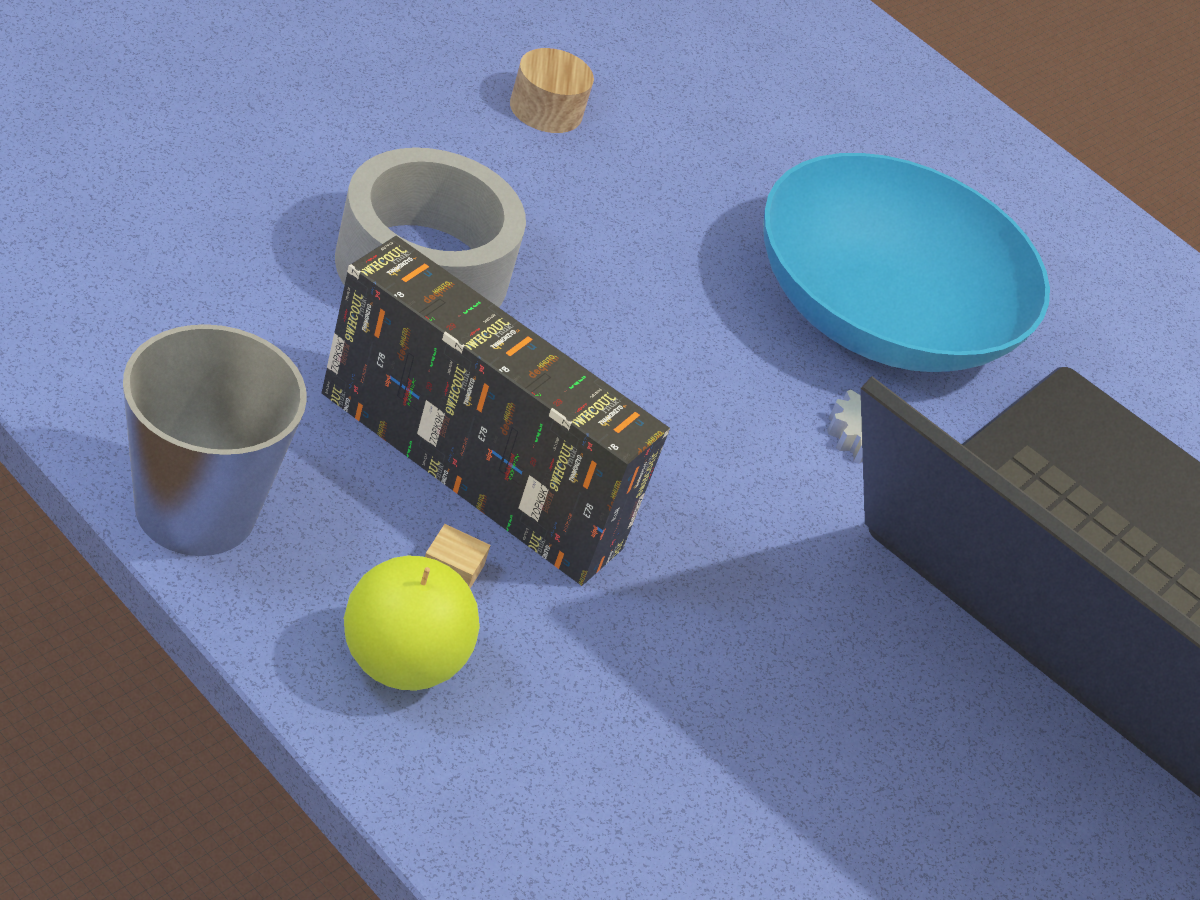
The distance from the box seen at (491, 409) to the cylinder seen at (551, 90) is 1 foot.
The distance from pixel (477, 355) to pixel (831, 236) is 1 foot.
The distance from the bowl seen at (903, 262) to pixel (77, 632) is 3 feet.
